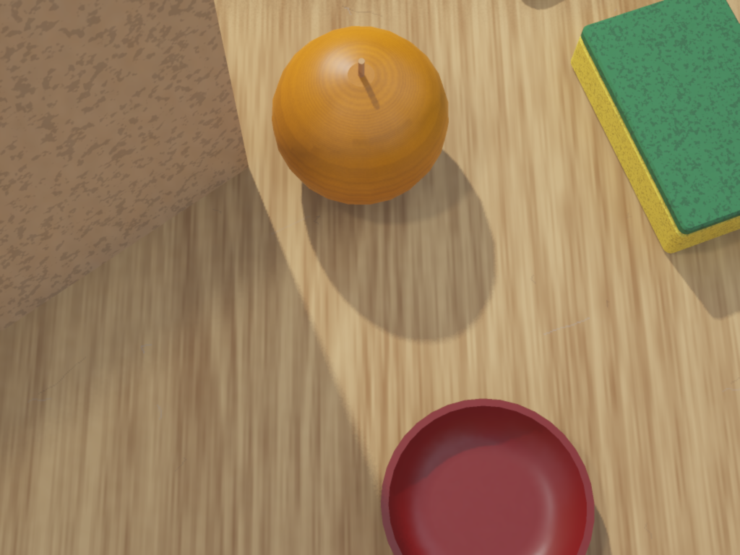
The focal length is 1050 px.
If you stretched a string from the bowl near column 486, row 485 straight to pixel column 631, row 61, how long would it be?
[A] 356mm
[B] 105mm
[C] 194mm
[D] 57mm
C
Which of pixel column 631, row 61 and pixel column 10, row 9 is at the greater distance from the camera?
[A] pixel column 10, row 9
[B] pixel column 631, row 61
B
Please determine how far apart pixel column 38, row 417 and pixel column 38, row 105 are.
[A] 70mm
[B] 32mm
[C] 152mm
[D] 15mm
C
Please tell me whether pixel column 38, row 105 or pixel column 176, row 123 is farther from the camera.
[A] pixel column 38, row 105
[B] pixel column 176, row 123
B
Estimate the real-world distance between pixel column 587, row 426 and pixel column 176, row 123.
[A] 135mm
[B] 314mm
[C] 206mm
C
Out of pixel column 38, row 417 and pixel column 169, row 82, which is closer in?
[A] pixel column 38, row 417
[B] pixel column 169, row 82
B
